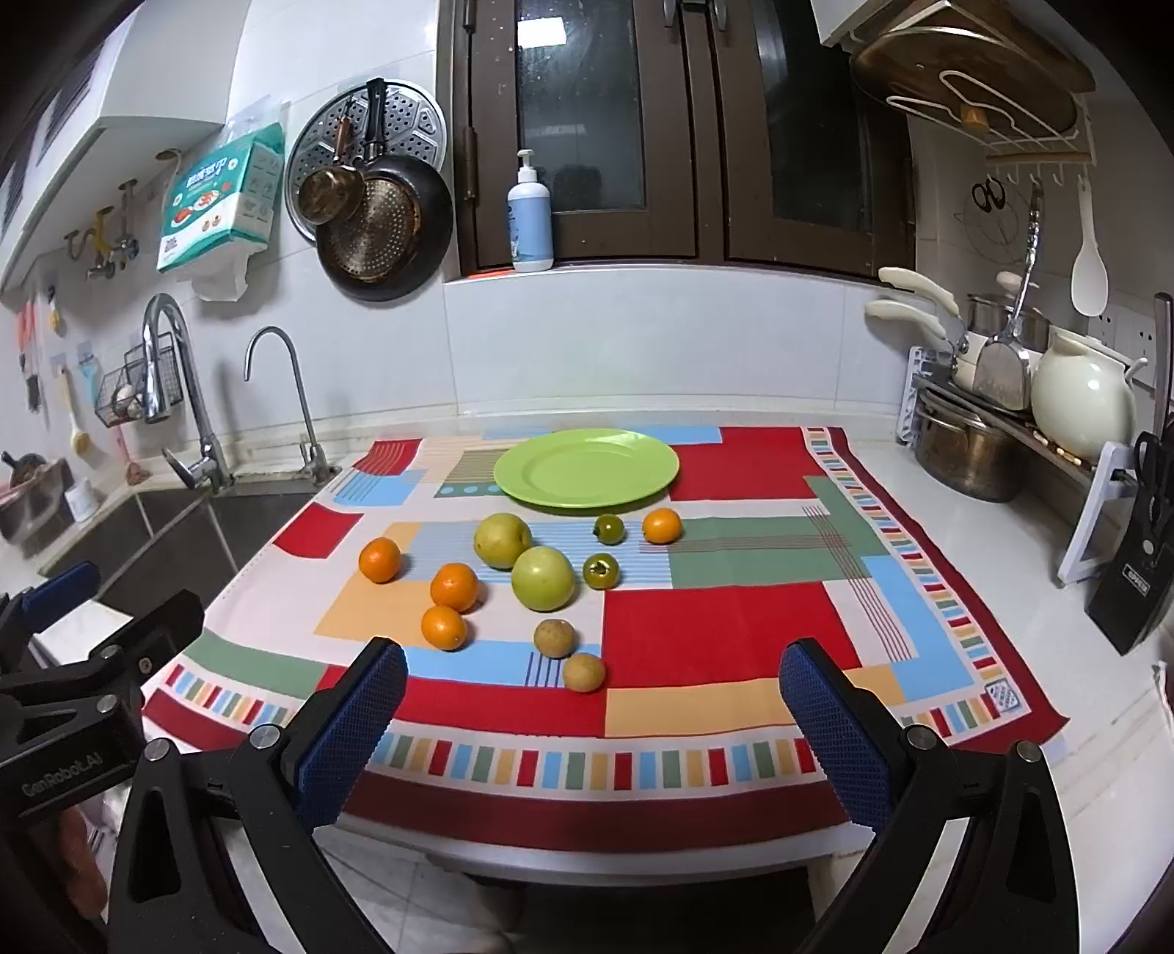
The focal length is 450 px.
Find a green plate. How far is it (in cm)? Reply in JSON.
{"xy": [588, 468], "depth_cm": 55.7}
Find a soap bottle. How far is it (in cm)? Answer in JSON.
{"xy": [527, 210], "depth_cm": 51.7}
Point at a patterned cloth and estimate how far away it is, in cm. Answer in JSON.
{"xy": [687, 750], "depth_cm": 23.0}
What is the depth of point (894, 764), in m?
0.057
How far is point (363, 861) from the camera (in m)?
0.180
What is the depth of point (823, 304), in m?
0.554
